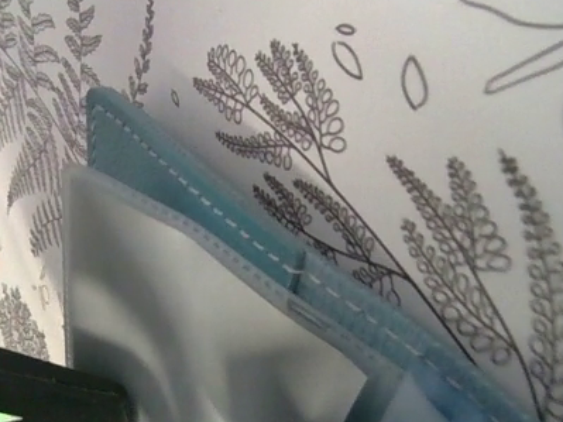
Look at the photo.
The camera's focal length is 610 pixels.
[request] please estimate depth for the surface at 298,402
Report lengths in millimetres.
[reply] Somewhere near 88 millimetres.
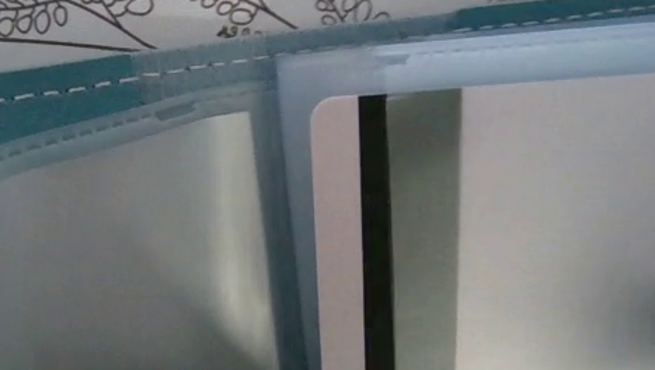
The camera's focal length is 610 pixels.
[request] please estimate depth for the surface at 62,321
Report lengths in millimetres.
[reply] Somewhere near 78 millimetres.
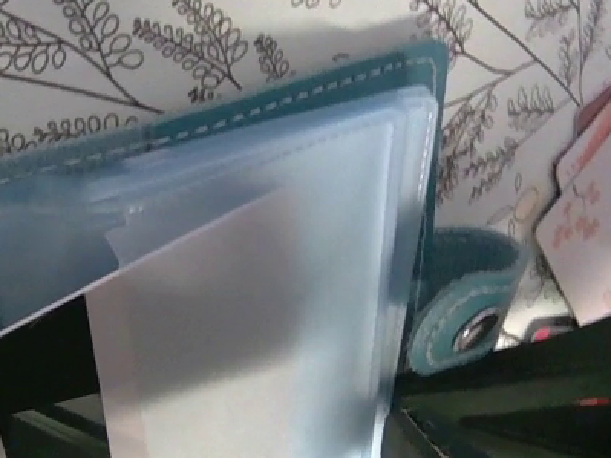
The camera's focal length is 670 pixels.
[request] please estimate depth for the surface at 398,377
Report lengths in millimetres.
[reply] Somewhere near 138 millimetres.
